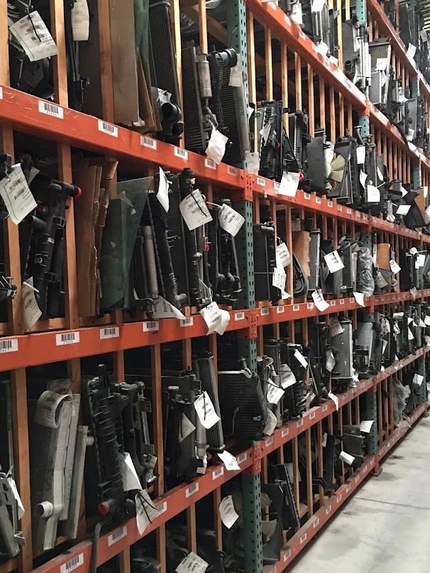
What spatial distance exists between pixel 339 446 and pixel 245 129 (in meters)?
2.28

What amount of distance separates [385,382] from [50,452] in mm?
3864

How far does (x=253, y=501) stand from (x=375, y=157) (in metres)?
2.72

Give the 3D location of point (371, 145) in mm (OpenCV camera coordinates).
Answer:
(1134, -1019, 4016)

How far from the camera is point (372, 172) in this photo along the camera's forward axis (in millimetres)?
4097

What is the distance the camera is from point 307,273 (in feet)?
10.5

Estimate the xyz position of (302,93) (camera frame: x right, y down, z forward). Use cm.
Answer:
(66, -144, 417)

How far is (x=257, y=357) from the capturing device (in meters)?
2.63

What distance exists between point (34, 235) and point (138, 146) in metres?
0.48

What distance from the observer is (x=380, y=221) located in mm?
4383

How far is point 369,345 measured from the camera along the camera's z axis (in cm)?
402

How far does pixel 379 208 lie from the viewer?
424 centimetres

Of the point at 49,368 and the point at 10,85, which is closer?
the point at 10,85

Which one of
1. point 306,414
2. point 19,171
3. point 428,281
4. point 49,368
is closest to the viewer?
point 19,171

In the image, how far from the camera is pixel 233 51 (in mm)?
2312

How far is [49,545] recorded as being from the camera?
4.79 ft

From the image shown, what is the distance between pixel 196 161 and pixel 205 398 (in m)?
0.90

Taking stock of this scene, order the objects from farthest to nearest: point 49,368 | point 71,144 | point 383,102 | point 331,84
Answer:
point 383,102, point 331,84, point 49,368, point 71,144

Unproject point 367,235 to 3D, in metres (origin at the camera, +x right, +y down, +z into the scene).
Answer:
(1.16, -0.39, 4.17)

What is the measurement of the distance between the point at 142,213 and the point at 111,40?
1.81 ft

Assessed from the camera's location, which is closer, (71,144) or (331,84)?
(71,144)

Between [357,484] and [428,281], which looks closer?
[357,484]

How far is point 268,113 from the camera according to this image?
2.70 metres
